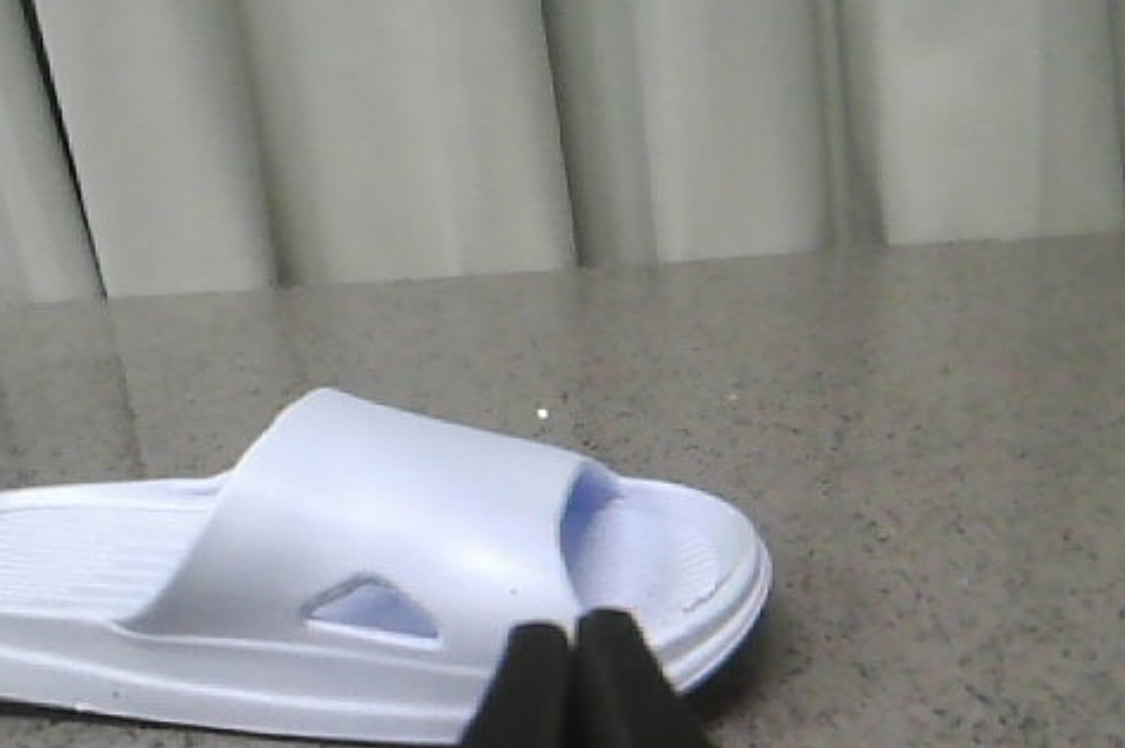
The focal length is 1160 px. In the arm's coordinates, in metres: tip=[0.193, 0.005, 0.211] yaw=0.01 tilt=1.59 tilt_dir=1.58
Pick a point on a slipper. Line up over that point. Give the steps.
Slipper: at (284, 556)
Going straight down, the gripper lands: below the picture
Gap right in the picture: about -0.069 m
Gap up in the picture: about 0.134 m
Picture right, in the arm's axes = (cos(yaw), sin(yaw)) = (cos(0.01), sin(0.01)) = (1.000, 0.010)
Picture up, in the arm's axes = (-sin(yaw), cos(yaw)) = (-0.010, 1.000)
Move = gap right * picture right + gap up * picture up = -0.069 * (1.000, 0.010) + 0.134 * (-0.010, 1.000) = (-0.070, 0.133) m
Target = tip + move = (0.193, 0.005) + (-0.070, 0.133) = (0.123, 0.138) m
Length of the move = sqrt((-0.070)^2 + 0.133^2) = 0.150 m
Already lined up (within 0.02 m)? 0.150 >= 0.02, so no
